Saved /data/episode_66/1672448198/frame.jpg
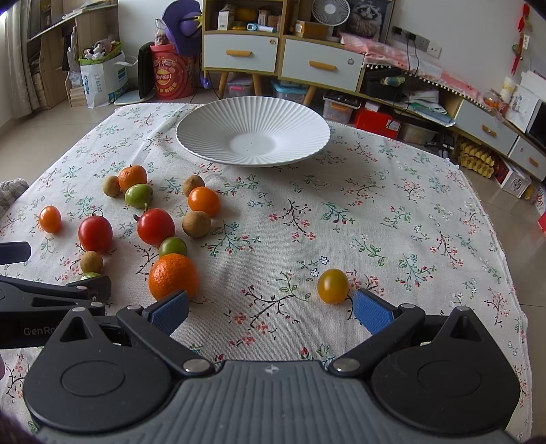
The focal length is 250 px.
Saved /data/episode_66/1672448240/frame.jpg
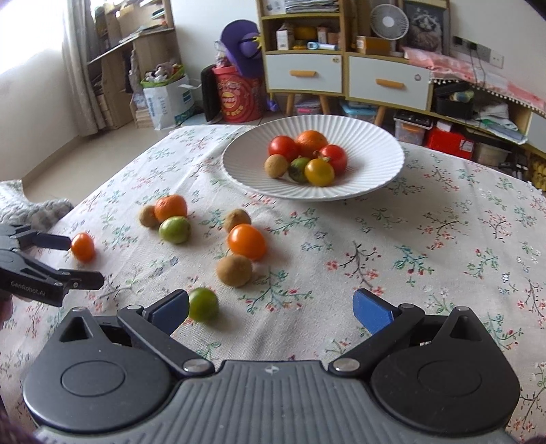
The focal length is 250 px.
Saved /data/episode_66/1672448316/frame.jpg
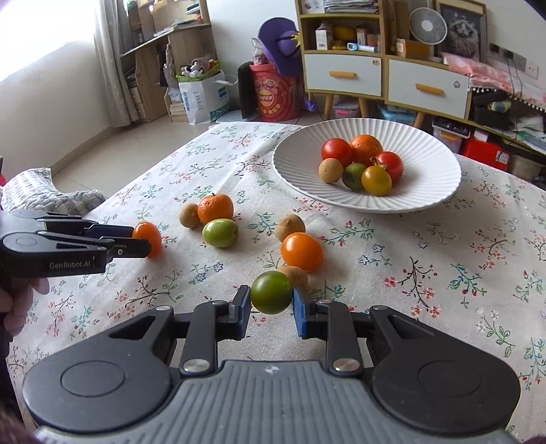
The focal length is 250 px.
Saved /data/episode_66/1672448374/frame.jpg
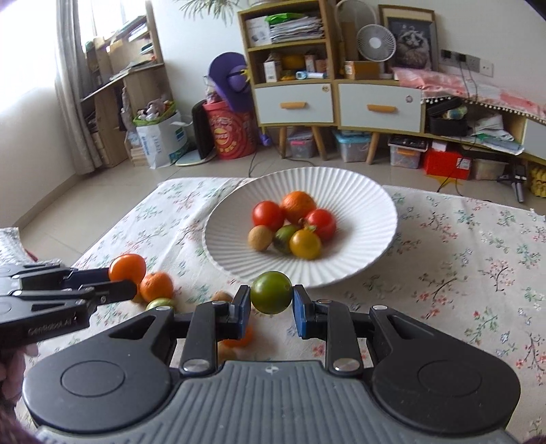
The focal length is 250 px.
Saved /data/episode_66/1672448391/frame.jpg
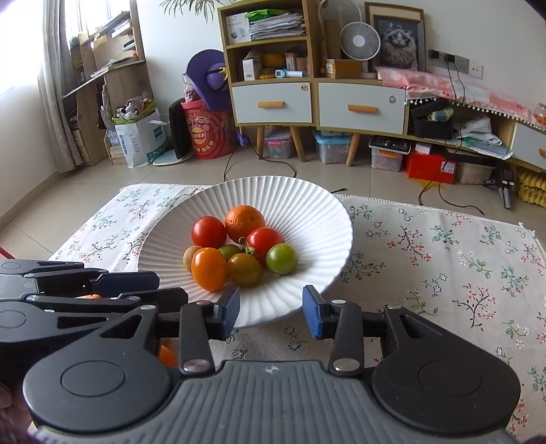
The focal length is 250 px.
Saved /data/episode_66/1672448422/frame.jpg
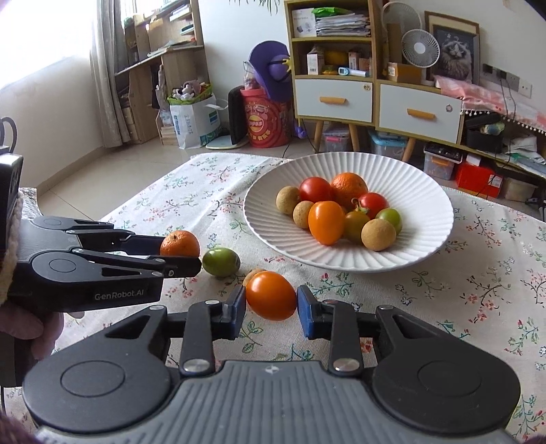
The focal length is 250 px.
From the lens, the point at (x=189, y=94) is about 52.6 inches away.
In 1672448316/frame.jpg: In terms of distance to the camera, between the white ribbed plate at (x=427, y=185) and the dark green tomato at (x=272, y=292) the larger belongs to the white ribbed plate.
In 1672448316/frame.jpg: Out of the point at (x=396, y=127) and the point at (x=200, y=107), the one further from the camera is the point at (x=200, y=107).
